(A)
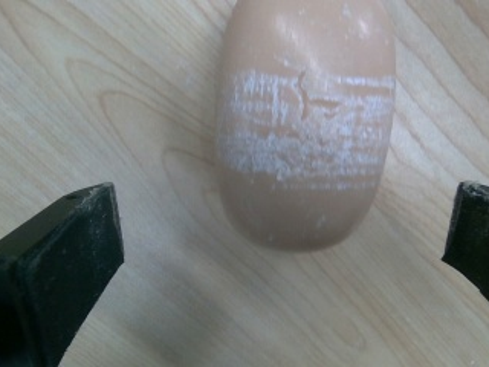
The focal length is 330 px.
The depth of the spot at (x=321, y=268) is 14 cm.
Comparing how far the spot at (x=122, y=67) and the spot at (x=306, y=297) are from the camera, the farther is the spot at (x=306, y=297).
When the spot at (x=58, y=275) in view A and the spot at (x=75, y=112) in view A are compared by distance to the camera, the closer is the spot at (x=58, y=275) in view A.
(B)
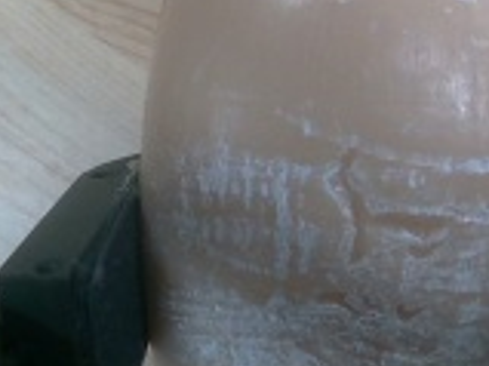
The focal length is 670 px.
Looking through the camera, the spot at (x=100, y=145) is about 14 cm away.
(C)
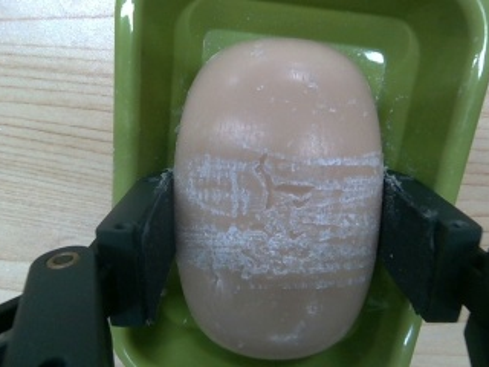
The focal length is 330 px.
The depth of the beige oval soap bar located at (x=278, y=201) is 7 cm.
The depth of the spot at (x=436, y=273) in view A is 14 cm.
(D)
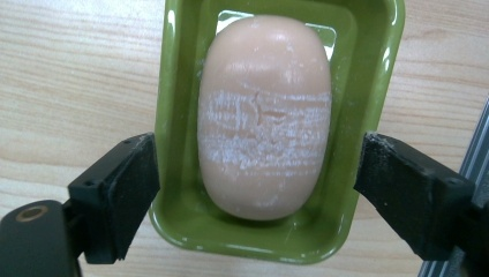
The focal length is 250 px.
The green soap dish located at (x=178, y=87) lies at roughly 10 cm from the camera.
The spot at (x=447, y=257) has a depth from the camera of 6 cm.
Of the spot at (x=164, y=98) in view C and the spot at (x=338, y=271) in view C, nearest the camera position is the spot at (x=338, y=271) in view C.
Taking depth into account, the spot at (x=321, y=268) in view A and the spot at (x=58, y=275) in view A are 10 cm apart.
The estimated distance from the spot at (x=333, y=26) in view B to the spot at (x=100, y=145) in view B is 9 cm.
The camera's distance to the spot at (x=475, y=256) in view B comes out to 7 cm.
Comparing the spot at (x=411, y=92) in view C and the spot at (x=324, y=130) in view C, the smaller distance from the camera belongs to the spot at (x=324, y=130) in view C.
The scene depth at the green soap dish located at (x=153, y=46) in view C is 9 cm.
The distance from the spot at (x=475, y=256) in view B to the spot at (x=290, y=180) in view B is 2 cm.
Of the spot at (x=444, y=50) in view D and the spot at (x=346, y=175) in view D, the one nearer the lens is the spot at (x=346, y=175) in view D.
